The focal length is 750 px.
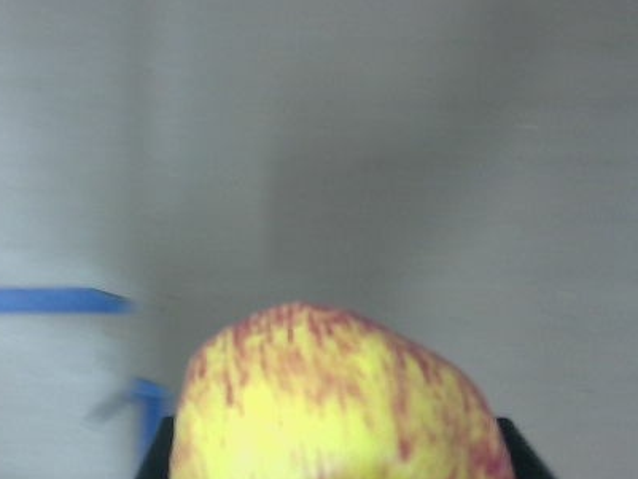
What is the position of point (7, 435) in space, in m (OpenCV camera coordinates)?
(-0.118, 0.074, 0.276)

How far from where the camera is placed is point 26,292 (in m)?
0.263

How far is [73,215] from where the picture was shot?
0.843 feet

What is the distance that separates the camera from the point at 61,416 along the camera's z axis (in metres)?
0.277

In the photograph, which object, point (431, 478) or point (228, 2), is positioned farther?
point (228, 2)

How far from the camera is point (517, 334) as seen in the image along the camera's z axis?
0.929ft

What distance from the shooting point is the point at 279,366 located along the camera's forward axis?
0.400 feet

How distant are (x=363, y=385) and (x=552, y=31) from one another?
18.0 cm

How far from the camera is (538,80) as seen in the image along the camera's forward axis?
25.8 cm

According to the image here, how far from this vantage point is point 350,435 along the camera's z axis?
0.369ft

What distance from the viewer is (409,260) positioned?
10.70 inches

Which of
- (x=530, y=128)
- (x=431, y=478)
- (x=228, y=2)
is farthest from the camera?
(x=530, y=128)

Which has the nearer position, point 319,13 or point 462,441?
point 462,441

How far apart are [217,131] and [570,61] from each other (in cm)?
12.3

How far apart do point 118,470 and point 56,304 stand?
7.0cm

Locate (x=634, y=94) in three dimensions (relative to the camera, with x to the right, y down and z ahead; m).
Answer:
(0.108, -0.050, 0.262)

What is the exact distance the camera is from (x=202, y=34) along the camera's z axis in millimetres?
244

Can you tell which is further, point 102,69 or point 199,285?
point 199,285

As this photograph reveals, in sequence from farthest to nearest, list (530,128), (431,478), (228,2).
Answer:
(530,128), (228,2), (431,478)

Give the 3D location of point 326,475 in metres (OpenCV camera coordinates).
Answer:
(0.001, 0.034, 0.110)

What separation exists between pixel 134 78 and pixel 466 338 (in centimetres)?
15.2

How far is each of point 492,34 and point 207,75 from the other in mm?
97

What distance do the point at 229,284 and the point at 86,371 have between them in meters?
0.063
